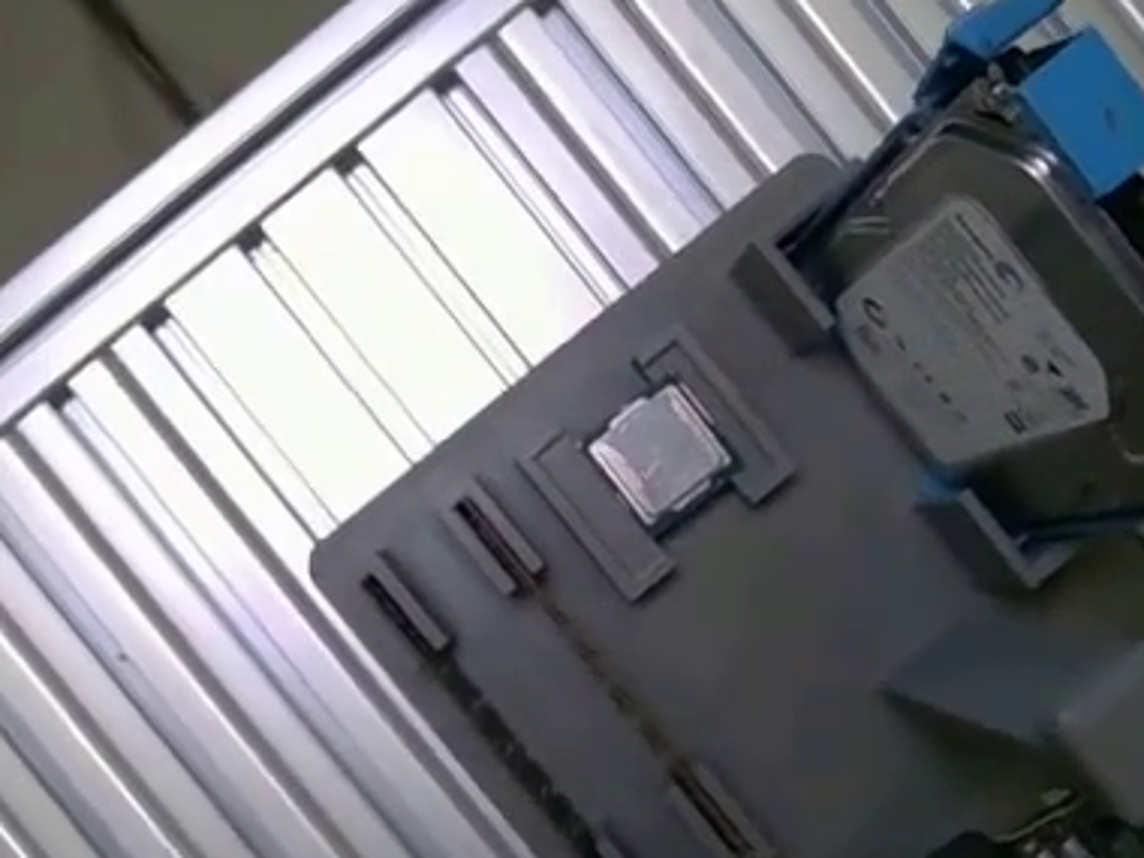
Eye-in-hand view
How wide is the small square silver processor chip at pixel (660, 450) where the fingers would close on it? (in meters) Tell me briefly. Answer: Looks like 0.033 m.
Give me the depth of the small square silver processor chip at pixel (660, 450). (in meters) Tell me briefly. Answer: Depth: 0.357 m.
